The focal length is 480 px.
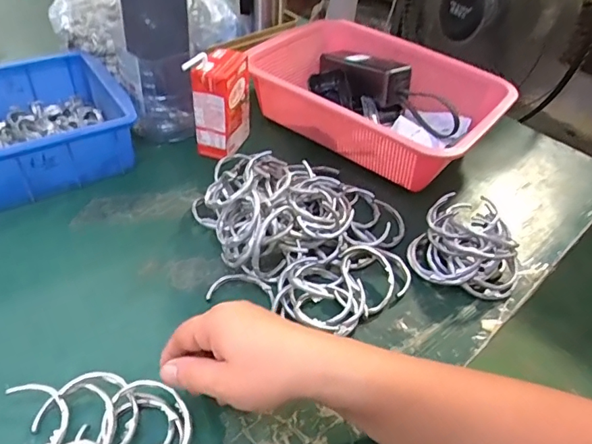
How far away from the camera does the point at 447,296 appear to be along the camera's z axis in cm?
44.6

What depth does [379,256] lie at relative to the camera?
0.449m

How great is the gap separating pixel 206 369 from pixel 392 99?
436 millimetres

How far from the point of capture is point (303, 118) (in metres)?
0.575

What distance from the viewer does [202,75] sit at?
1.628 feet

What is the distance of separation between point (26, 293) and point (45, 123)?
227mm

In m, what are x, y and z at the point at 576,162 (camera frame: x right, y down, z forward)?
(0.357, -0.075, 0.608)

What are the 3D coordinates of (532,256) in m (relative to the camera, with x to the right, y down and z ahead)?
(0.244, 0.036, 0.494)

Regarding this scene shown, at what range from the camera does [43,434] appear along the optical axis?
0.328m

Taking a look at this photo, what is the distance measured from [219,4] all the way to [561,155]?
0.549 meters

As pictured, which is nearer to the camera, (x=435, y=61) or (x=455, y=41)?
(x=435, y=61)

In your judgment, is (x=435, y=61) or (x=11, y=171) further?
(x=435, y=61)

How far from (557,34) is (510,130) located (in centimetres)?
15.8

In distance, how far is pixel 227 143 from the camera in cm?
56.1

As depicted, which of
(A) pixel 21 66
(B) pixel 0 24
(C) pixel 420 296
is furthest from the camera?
(B) pixel 0 24

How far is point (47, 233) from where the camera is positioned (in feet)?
1.507

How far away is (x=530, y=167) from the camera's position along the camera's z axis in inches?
23.69

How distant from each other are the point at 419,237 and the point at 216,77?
0.265 metres

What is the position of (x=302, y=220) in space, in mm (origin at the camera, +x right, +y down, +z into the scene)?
(6, -2, 448)

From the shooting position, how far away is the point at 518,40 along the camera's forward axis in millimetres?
740

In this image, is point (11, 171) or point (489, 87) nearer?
point (11, 171)

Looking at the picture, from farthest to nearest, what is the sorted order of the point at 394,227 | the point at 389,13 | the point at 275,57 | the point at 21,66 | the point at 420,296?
the point at 389,13 → the point at 275,57 → the point at 21,66 → the point at 394,227 → the point at 420,296

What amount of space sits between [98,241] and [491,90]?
48.1cm
